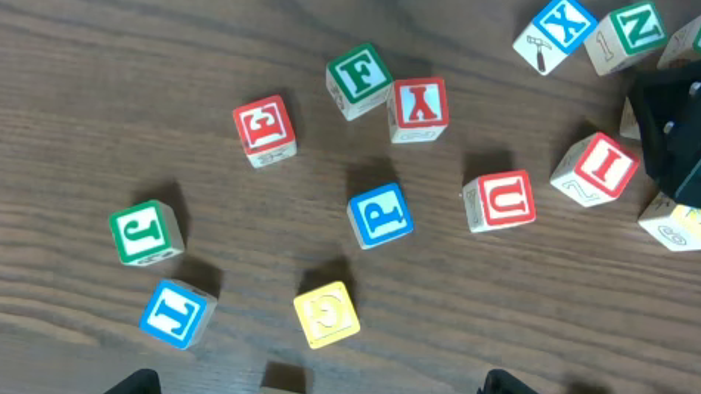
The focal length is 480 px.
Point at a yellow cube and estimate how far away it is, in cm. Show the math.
Location: (323, 306)
Endpoints: (301, 325), (352, 305)
Size in pixels = √((352 − 301)² + (325 − 305)²) = 55 px
True size ≈ 3.0 cm
Depth = focal length × true size / size in pixels = 480 × 3.0 / 55 = 26.2 cm
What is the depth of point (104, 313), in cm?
29.7
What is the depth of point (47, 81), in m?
0.314
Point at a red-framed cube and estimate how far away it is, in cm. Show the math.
Location: (261, 118)
Endpoints: (240, 140), (289, 124)
Size in pixels = √((289 − 240)² + (140 − 124)²) = 52 px
True size ≈ 3.0 cm
Depth = focal length × true size / size in pixels = 480 × 3.0 / 52 = 27.7 cm
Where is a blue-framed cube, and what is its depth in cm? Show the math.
Location: (380, 214)
Endpoints: (353, 226), (406, 206)
Size in pixels = √((406 − 353)² + (226 − 206)²) = 57 px
True size ≈ 3.2 cm
Depth = focal length × true size / size in pixels = 480 × 3.2 / 57 = 26.9 cm
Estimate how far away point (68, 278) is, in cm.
30.0
